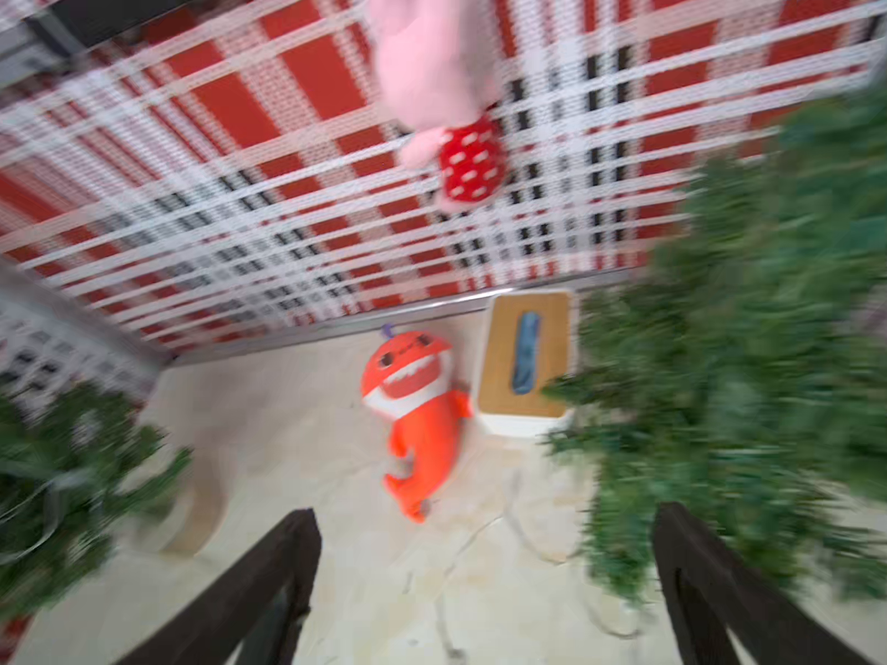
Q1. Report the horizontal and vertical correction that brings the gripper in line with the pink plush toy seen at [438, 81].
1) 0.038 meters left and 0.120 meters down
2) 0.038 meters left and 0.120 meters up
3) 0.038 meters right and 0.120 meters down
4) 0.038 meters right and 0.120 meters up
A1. 2

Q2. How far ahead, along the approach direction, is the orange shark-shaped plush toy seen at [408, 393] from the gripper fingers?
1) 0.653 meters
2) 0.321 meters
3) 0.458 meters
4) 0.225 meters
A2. 2

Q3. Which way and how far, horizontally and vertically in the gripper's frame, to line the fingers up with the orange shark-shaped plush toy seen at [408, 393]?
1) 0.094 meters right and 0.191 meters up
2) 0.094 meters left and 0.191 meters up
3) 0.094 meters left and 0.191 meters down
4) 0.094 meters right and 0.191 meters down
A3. 3

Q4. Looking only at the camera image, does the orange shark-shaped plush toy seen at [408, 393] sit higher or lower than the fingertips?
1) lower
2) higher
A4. 2

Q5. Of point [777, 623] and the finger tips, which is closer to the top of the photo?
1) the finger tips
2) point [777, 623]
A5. 1

